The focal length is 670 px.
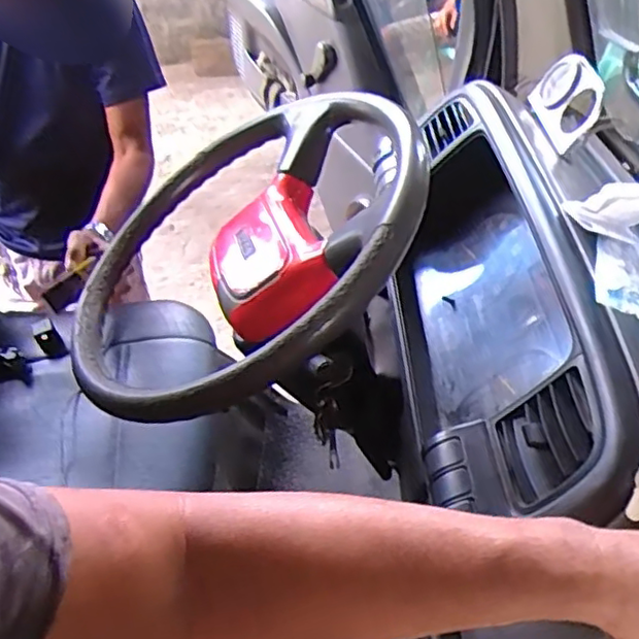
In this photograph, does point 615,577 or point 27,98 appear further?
point 27,98

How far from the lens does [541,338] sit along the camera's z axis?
0.666 metres

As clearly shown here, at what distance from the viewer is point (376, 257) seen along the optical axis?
0.518 metres

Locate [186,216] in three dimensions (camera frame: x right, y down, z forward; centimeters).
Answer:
(-51.3, -39.4, 259.3)

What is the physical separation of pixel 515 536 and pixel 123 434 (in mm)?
604

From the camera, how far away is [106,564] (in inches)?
13.73

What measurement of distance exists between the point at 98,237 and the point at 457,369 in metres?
0.574

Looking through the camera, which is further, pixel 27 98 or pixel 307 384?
pixel 27 98

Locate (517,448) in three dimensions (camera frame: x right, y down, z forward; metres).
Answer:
(0.153, 0.100, 0.521)

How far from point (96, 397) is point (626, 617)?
431 millimetres

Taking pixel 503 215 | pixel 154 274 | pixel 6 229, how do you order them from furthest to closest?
pixel 154 274, pixel 6 229, pixel 503 215

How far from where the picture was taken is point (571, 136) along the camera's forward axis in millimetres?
711

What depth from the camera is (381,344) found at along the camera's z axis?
2.595 ft

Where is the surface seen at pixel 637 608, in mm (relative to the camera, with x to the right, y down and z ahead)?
(175, 159, 372)

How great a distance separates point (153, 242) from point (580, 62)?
2091mm

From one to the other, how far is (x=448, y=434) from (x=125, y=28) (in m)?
0.841

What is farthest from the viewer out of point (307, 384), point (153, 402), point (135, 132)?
point (135, 132)

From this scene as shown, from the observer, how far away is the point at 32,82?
931mm

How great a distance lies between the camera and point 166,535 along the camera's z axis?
0.375 m

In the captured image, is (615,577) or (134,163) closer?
(615,577)

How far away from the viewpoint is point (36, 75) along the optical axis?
0.909m

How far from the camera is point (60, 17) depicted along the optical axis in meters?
1.037

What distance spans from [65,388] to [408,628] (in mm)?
640
